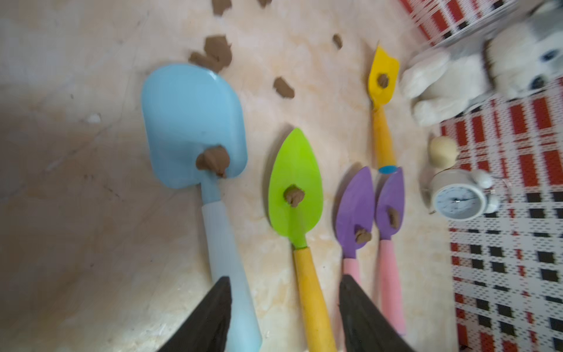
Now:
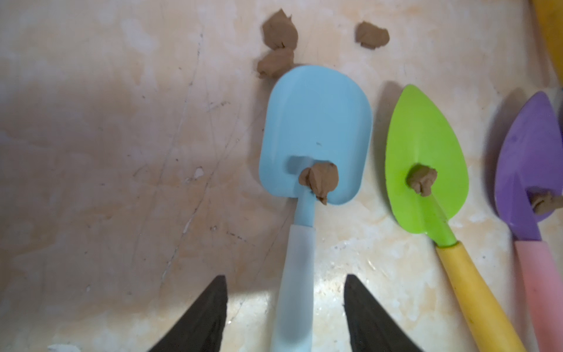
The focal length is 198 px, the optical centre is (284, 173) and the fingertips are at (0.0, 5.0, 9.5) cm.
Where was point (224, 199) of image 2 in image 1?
[114, 154]
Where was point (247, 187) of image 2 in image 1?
[145, 152]
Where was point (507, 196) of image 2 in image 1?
[343, 226]
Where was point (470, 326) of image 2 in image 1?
[303, 315]
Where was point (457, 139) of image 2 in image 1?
[321, 178]
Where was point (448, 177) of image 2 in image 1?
[311, 201]
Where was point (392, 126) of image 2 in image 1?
[280, 151]
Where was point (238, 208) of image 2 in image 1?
[127, 167]
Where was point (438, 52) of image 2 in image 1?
[322, 121]
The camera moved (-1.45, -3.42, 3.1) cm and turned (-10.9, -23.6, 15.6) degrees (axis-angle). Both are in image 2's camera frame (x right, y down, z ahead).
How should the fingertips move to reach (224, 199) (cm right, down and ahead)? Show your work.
In image 1: (114, 154)
Lens distortion: small
Without the rotation = (114, 154) rotated by (10.9, 23.6, -15.6) degrees = (218, 151)
Disparity in y = 151 - 199 = -48 px
Pixels from centre = 151 - 173 = -22 px
Depth = (focal length · move down - pixels from centre · move ahead) / disparity = (198 · (-3.42) - (-22) · 3.1) / (-48) = (-677.16 - (-68.2)) / (-48) = -608.96 / (-48) = 12.7 cm
Right of the camera ≈ -3.8 cm
Down from the camera ≈ 1.5 cm
Offset = (right, down, depth) - fingertips = (-3.8, 1.5, 12.7) - (0.0, 5.0, 9.5) = (-3.8, -3.5, 3.2) cm
Would the fingertips close on that exact spot? no
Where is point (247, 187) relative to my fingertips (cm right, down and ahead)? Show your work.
In image 1: (145, 152)
Lens distortion: small
Without the rotation = (145, 152) rotated by (10.9, 23.6, -15.6) degrees = (237, 143)
Disparity in y = 143 - 187 = -44 px
Pixels from centre = 143 - 173 = -30 px
Depth = (focal length · move down - pixels from centre · move ahead) / disparity = (198 · (-3.42) - (-30) · 3.1) / (-44) = (-677.16 - (-93)) / (-44) = -584.16 / (-44) = 13.3 cm
Right of the camera = (x - centre x) · depth / focal length = (247 - 284) · 13.3 / 198 = -2.5 cm
Down from the camera = (y - centre y) · depth / focal length = (187 - 173) · 13.3 / 198 = 0.9 cm
Offset = (right, down, depth) - fingertips = (-2.5, 0.9, 13.3) - (0.0, 5.0, 9.5) = (-2.5, -4.1, 3.8) cm
Would the fingertips close on that exact spot? no
